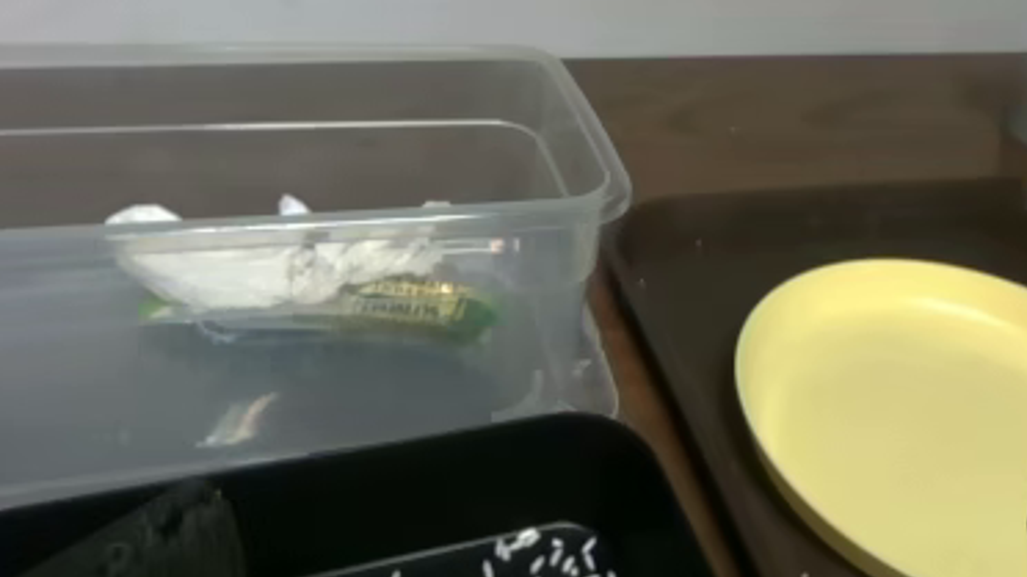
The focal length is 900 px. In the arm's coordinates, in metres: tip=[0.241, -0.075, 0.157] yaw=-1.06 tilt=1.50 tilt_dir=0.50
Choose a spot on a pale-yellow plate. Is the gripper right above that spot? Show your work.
Pale-yellow plate: pixel (934, 385)
Going straight down, the gripper lands: below the image
Error right in the image ~ 0.147 m
Error up in the image ~ 0.218 m
Image right, in the arm's axes = (cos(yaw), sin(yaw)) = (cos(-1.06), sin(-1.06)) = (0.489, -0.872)
Image up, in the arm's axes = (-sin(yaw), cos(yaw)) = (0.872, 0.489)
Move = error right * image right + error up * image up = 0.147 * (0.489, -0.872) + 0.218 * (0.872, 0.489) = (0.262, -0.022) m
New position = tip + move = (0.241, -0.075) + (0.262, -0.022) = (0.503, -0.097) m
Length of the move = sqrt(0.262**2 + (-0.022)**2) = 0.263 m
Lined up (within 0.02 m)? 0.263 >= 0.02, so no
